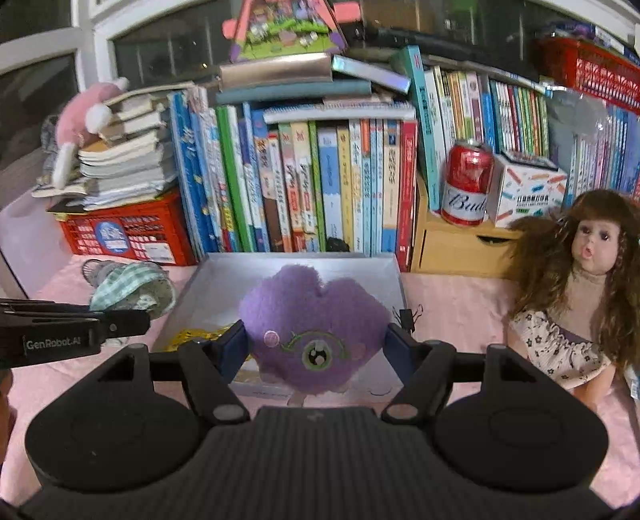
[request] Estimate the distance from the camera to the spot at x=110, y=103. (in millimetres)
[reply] 359 mm
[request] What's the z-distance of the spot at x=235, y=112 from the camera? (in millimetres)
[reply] 374 mm
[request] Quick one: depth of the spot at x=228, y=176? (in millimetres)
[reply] 434 mm
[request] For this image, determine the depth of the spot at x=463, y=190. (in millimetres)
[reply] 351 mm
